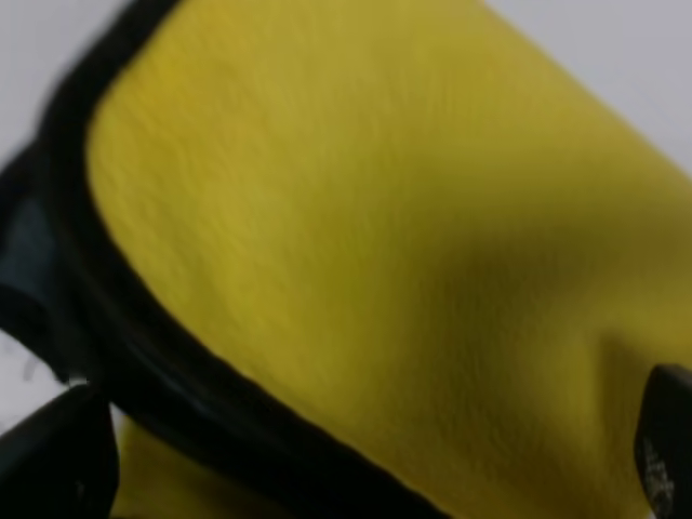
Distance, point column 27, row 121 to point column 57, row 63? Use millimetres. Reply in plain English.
Straight line: 17mm.
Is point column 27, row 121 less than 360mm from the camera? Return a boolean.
True
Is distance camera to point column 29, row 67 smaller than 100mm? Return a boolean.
False
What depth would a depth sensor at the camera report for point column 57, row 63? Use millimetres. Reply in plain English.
It's roughly 161mm from the lens.
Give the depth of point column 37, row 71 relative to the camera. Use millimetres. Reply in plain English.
Maybe 159mm.
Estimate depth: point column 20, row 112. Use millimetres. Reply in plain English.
It's about 157mm away.
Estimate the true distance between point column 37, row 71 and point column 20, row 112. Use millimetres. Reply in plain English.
~11mm
